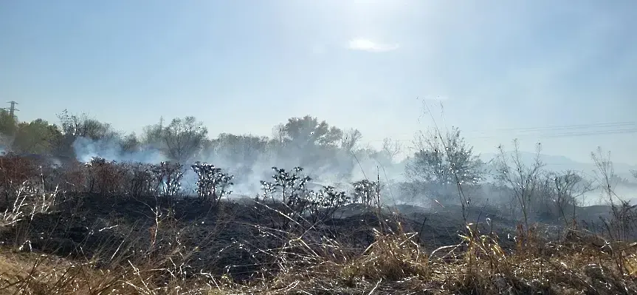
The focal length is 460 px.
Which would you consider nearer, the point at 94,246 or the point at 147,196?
the point at 94,246

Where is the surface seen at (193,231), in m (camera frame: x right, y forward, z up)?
(-1.81, 6.68, -1.20)

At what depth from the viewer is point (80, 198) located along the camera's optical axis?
26.6 feet

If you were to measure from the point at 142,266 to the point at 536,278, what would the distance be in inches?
120

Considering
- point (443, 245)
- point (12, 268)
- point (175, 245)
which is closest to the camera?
point (12, 268)

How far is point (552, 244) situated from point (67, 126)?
32.5 m

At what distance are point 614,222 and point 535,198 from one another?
40.7 ft

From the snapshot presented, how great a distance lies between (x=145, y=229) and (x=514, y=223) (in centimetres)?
990

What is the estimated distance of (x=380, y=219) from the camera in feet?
13.5

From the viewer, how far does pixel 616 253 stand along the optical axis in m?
3.67

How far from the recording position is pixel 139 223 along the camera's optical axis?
23.6ft

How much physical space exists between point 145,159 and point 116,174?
679 inches

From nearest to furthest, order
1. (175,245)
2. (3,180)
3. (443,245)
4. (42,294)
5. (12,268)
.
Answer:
(42,294)
(12,268)
(175,245)
(443,245)
(3,180)

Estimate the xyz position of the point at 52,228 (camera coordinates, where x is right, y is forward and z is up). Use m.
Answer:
(-3.79, 6.59, -1.14)

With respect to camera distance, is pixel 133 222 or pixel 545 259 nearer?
pixel 545 259

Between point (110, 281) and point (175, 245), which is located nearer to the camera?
point (110, 281)

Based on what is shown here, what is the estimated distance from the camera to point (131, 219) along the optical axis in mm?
7469

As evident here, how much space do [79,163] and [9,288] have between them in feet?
36.0

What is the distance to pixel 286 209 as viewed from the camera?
23.6 ft

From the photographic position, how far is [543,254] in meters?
3.46

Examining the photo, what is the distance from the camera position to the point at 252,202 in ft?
35.0

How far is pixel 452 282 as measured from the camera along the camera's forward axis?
3203 mm

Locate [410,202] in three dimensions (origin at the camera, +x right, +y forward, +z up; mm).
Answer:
(4943, 24844, -2927)
